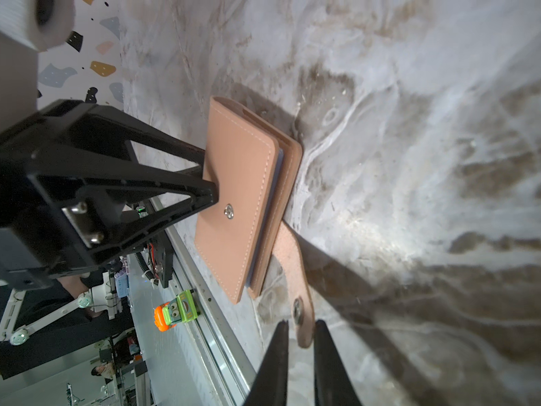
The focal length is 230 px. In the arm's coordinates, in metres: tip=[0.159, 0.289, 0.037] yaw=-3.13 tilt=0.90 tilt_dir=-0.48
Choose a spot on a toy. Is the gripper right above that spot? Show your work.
Toy: at (180, 310)
Where the gripper would land: (308, 328)
Gap right in the image ≈ -0.186 m
Gap up in the image ≈ -0.065 m, ignoring height (the point only appears above the landing spot because of the viewpoint)
Image right, in the arm's axes = (cos(yaw), sin(yaw)) = (cos(-3.13), sin(-3.13)) = (-1.000, -0.012)
Image up, in the arm's axes = (-sin(yaw), cos(yaw)) = (0.012, -1.000)
Move = gap right × image right + gap up × image up = -0.186 × (-1.000, -0.012) + (-0.065) × (0.012, -1.000) = (0.185, 0.067) m
Target = tip + move = (0.159, 0.289) + (0.185, 0.067) = (0.344, 0.356) m
Length of the move = √(0.185² + 0.067²) = 0.197 m
Lined up (within 0.02 m)? 0.197 ≥ 0.02, so no
